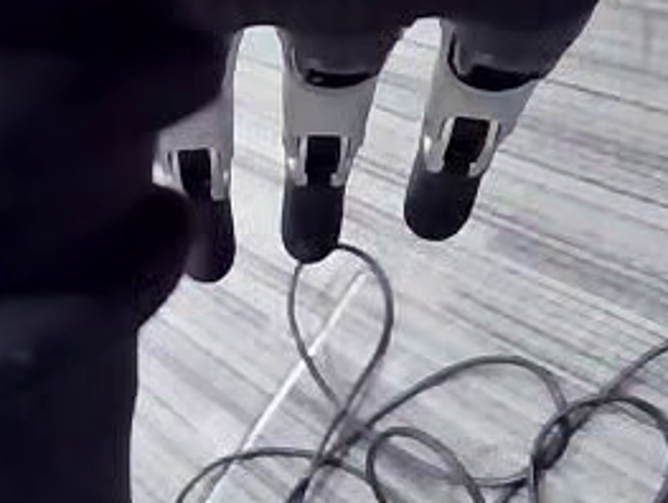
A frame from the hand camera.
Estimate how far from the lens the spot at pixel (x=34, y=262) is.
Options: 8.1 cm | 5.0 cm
5.0 cm
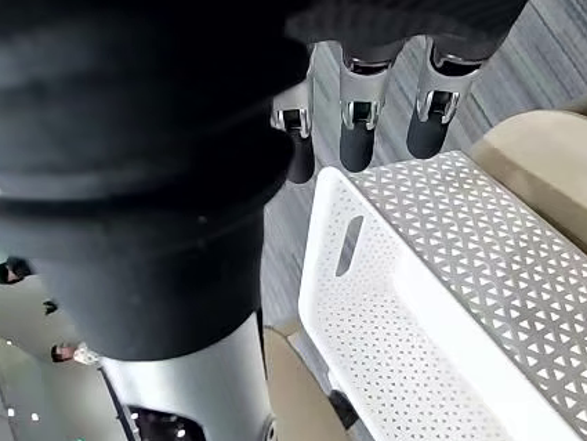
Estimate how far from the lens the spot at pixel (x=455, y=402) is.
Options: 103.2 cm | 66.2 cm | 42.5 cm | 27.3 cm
42.5 cm
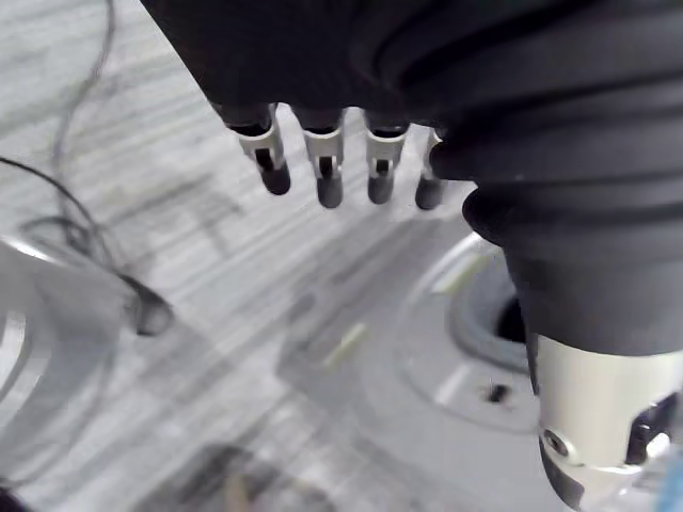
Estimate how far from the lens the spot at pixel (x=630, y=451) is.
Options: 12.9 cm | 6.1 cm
6.1 cm
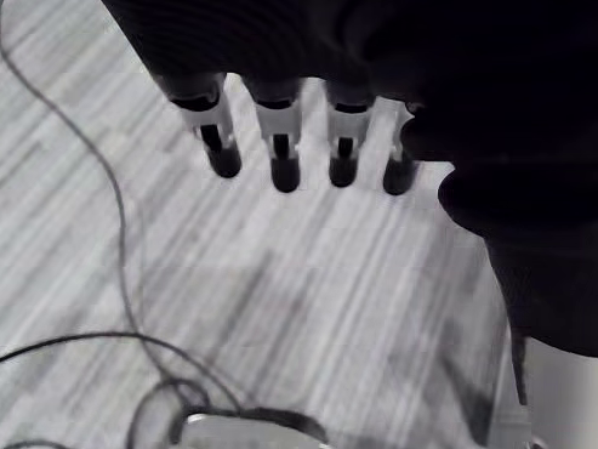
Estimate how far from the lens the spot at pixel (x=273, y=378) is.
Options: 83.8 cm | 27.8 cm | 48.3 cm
48.3 cm
